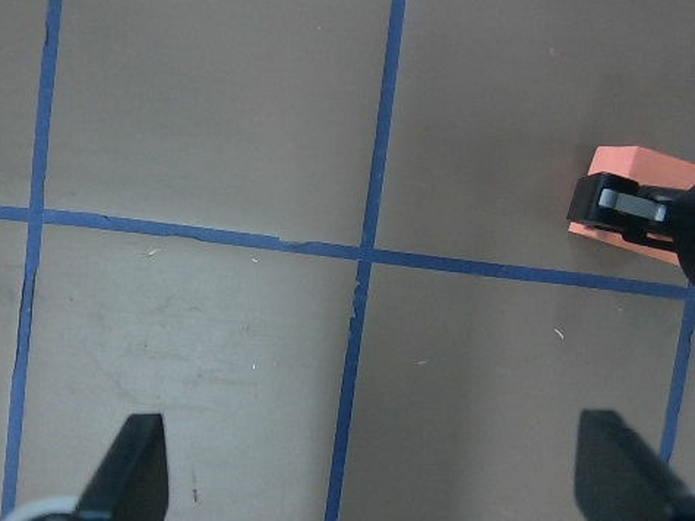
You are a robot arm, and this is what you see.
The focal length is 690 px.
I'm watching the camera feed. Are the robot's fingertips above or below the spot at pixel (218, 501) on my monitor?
Above.

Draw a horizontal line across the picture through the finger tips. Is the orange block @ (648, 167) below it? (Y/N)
N.

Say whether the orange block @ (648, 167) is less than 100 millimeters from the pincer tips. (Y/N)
N.

